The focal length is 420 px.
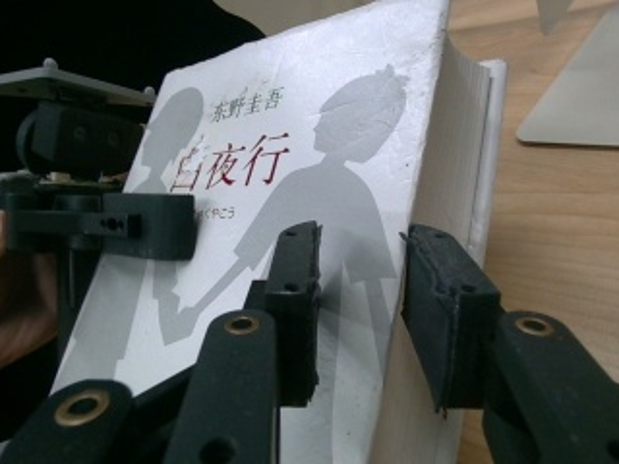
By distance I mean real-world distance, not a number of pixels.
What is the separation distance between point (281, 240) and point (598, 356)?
0.117 metres

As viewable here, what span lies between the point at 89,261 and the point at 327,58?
140mm

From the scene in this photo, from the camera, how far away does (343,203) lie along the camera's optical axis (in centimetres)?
10.2

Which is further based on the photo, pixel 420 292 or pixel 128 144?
pixel 128 144

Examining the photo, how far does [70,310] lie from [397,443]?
0.171m

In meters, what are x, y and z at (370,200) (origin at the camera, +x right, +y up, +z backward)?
(0.014, 0.007, -0.098)

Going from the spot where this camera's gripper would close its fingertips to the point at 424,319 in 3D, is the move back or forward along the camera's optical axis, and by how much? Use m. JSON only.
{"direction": "back", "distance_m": 0.032}

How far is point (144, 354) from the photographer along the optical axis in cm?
14.8

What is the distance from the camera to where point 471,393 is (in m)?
0.071

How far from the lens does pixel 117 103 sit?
0.765 ft

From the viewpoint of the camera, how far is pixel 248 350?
0.202 feet

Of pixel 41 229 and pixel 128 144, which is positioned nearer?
pixel 41 229

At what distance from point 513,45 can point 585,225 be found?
0.579 ft

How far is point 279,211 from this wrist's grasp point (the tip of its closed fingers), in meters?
0.026

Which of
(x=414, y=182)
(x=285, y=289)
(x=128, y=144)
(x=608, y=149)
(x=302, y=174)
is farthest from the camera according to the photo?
(x=128, y=144)

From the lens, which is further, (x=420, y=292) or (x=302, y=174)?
(x=302, y=174)

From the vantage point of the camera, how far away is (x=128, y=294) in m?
0.169

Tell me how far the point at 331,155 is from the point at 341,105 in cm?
1.8

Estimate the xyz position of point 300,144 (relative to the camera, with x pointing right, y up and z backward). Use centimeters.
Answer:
(-0.2, 2.6, -12.6)

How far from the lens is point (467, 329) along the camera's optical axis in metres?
0.068

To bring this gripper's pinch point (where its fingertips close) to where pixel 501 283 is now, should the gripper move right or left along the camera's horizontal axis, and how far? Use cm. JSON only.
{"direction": "right", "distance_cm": 6.6}

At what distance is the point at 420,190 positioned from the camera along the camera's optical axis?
0.095 m

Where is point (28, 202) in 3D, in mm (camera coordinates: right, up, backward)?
(-124, 13, -188)

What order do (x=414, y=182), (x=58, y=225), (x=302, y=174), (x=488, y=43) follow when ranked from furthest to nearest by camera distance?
(x=488, y=43) > (x=58, y=225) > (x=302, y=174) > (x=414, y=182)

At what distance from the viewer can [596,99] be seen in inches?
7.98

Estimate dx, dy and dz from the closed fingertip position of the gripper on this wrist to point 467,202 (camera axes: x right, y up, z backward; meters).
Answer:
(0.031, 0.017, -0.006)

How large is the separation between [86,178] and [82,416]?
0.202 metres
